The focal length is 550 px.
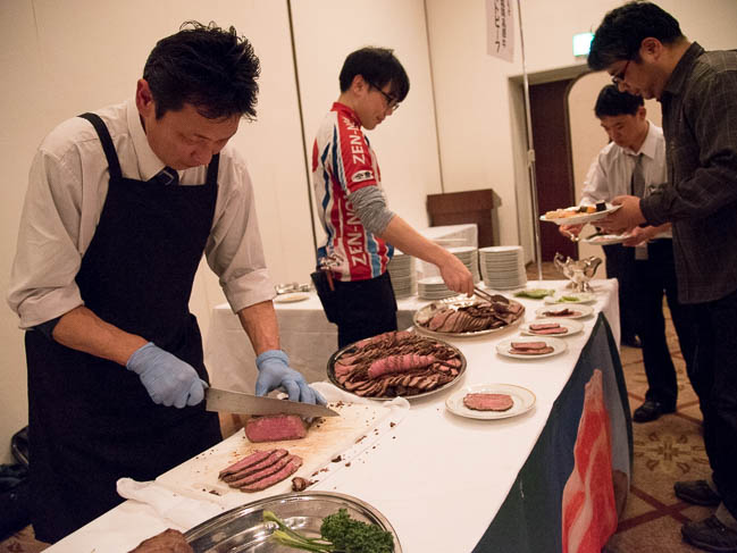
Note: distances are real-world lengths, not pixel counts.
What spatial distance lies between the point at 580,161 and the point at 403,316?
5.04 meters

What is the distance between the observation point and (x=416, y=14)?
716 centimetres

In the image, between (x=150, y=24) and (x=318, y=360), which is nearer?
(x=318, y=360)

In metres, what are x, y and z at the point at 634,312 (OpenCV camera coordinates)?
(1.53, 0.21, 3.18)

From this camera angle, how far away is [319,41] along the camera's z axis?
512 cm

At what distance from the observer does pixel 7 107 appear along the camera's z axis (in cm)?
269

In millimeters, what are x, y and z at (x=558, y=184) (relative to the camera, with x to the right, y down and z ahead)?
(2657, -1288, 7703)

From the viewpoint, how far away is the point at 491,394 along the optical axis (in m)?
1.37

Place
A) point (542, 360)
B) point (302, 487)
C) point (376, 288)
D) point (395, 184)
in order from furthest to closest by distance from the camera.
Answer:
point (395, 184) → point (376, 288) → point (542, 360) → point (302, 487)

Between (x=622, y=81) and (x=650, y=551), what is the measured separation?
1765 millimetres

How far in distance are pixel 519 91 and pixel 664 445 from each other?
570 centimetres

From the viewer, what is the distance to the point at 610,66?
1971mm

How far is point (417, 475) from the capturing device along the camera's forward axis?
1.08m

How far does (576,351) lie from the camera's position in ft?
5.56

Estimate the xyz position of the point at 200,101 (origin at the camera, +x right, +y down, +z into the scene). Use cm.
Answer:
(-36, -37, 116)

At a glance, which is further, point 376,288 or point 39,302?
point 376,288

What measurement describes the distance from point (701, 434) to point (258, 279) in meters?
2.60

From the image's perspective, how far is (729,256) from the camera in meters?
1.79

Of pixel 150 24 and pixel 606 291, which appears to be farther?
pixel 150 24

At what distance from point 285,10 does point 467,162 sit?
3.65 metres

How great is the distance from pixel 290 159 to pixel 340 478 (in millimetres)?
3838

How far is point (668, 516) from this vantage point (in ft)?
7.51

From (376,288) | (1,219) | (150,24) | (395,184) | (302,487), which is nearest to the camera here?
(302,487)
